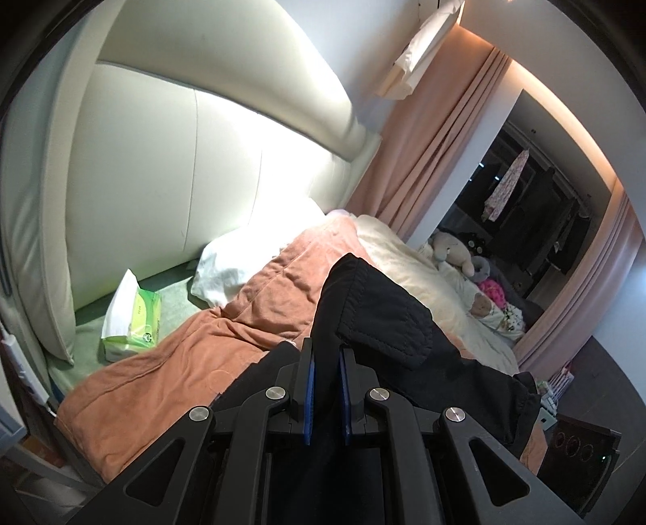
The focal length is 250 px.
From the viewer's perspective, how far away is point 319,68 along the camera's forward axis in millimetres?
499

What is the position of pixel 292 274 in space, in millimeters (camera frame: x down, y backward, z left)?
(-5, -487, 62)

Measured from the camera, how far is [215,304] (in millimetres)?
460

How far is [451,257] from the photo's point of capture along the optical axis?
1.541 metres

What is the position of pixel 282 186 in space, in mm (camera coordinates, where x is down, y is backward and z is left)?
(-255, -664, 118)

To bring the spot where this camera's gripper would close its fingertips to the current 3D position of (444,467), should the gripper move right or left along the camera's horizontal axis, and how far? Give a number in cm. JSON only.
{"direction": "right", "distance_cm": 3.6}

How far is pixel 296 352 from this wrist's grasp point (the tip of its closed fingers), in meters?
0.231

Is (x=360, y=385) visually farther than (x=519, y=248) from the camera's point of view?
No

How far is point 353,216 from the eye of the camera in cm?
138.7

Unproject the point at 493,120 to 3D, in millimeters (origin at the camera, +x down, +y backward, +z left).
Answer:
(-1053, -1123, -1145)

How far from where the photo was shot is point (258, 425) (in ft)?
0.202

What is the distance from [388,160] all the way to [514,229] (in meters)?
1.173

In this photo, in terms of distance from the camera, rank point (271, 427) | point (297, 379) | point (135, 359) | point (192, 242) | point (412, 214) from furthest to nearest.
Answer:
point (412, 214) → point (192, 242) → point (135, 359) → point (297, 379) → point (271, 427)

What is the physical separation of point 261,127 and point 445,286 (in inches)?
49.00

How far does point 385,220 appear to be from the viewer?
1497 mm

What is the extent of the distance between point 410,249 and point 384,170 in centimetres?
51.6

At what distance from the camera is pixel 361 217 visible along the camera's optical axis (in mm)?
1344

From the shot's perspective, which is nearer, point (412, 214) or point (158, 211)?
point (158, 211)

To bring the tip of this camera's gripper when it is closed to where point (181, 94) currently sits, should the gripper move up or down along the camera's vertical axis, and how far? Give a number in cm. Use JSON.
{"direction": "up", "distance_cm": 29.7}

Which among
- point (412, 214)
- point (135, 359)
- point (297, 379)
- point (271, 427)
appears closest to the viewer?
point (271, 427)

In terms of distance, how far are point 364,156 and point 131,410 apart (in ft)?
5.024

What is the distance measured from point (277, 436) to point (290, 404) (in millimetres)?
13

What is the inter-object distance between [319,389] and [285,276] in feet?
1.290

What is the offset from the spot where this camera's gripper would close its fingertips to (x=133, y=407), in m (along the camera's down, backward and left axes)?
(0.135, -0.088, 0.247)

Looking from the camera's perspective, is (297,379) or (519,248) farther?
(519,248)

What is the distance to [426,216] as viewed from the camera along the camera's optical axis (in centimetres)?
150.2

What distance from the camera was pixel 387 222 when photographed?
1.496 m
